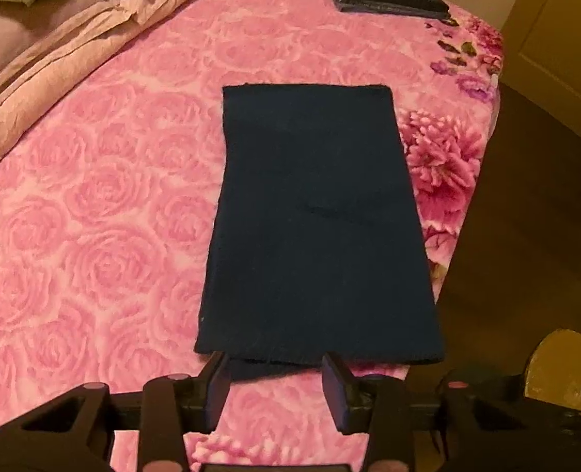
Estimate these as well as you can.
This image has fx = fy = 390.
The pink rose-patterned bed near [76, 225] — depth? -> 19.4 inches
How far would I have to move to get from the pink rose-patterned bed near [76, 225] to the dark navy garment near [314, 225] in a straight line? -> 13.3 inches
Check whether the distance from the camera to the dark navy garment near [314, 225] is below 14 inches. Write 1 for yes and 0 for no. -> 0
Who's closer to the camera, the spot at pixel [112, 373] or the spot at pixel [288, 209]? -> The spot at pixel [112, 373]
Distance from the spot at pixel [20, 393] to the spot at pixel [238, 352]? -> 11.4 inches
